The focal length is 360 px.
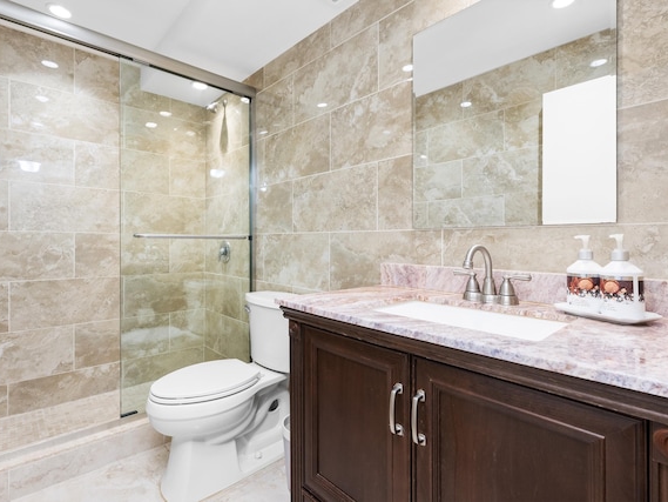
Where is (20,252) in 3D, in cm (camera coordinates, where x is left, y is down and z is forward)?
(183, 1, 203)

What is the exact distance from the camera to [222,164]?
2433mm

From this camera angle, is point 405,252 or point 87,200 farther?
point 87,200

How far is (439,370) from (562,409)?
229 millimetres

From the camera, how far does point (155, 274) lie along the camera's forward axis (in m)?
2.16

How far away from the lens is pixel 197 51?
6.83ft

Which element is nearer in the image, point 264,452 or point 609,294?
point 609,294

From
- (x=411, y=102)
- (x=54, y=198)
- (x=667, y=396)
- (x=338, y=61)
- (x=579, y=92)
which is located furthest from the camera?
(x=54, y=198)

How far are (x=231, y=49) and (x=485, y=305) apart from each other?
197cm

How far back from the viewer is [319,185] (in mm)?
1886

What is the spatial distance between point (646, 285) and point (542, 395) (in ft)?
1.94

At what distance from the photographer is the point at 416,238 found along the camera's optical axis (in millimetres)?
1475

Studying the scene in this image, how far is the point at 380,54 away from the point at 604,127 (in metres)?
0.95

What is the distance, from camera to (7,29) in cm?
196

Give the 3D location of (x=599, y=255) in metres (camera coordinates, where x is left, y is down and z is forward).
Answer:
(-0.76, 0.01, 1.05)

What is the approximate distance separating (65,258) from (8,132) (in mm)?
764

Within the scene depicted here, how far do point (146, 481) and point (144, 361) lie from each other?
2.10 ft

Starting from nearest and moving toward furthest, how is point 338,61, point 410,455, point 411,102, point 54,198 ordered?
point 410,455, point 411,102, point 338,61, point 54,198

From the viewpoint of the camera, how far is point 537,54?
3.85 ft

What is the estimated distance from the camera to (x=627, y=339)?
28.8 inches

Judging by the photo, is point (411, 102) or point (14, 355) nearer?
point (411, 102)

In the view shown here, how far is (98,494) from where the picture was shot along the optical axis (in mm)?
1549

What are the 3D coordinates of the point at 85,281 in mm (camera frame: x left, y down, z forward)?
(1592, 194, 2235)
